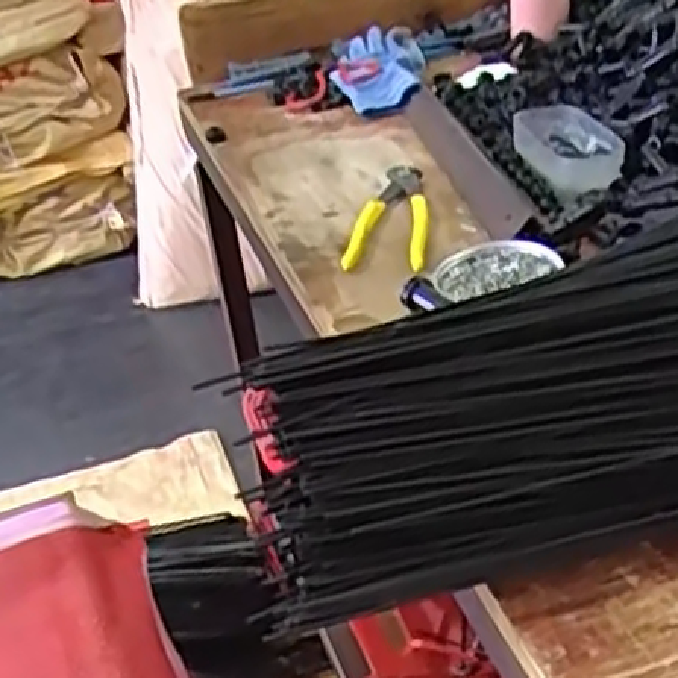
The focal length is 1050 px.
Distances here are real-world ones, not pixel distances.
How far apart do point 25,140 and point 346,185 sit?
1.412 metres

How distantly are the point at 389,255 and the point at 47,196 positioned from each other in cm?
162.2

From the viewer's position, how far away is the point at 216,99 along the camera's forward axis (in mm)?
1113

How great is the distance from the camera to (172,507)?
5.308 feet

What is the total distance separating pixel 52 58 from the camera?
2196mm

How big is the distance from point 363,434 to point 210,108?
0.689 metres

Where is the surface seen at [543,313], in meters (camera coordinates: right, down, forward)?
(0.103, -0.013, 0.519)

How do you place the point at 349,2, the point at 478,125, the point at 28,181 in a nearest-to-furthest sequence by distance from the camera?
the point at 478,125, the point at 349,2, the point at 28,181

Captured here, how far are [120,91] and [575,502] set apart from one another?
1902 millimetres

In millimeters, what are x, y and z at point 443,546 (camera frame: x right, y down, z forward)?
(48, 96, 479)

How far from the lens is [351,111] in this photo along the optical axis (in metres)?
1.030

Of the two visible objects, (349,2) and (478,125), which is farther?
(349,2)

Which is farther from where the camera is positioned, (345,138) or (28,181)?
(28,181)

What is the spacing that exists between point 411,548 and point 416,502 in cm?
2.1

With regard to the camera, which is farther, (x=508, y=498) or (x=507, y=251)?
(x=507, y=251)

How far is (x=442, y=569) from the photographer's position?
1.574 ft

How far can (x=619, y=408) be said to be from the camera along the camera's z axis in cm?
49.1

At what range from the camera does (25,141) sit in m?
2.164

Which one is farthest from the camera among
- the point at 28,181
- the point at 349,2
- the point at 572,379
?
the point at 28,181

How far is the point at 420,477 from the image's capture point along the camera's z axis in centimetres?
48.4

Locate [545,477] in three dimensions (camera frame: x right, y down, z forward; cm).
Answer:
(9.6, 6.4, 47.9)

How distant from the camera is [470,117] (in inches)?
38.42

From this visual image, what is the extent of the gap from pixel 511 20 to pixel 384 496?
0.784 metres
